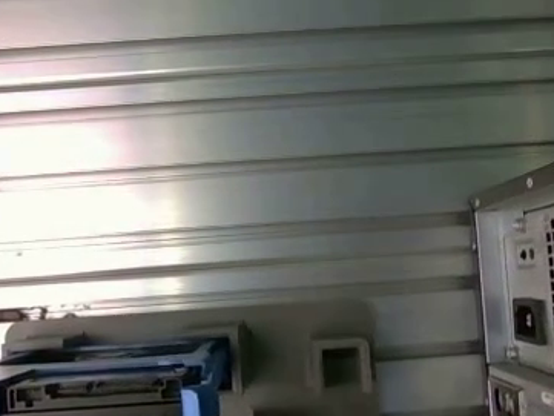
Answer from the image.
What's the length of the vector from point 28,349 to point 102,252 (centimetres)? 7.5 centimetres.
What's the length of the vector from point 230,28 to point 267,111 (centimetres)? 5.7 centimetres.
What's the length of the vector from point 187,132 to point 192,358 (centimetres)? 16.7 centimetres.
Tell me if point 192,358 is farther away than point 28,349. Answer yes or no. No.
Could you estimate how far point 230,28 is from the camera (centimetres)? 38.5 centimetres.
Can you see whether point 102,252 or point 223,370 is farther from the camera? Point 102,252.
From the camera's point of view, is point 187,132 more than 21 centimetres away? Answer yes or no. Yes.
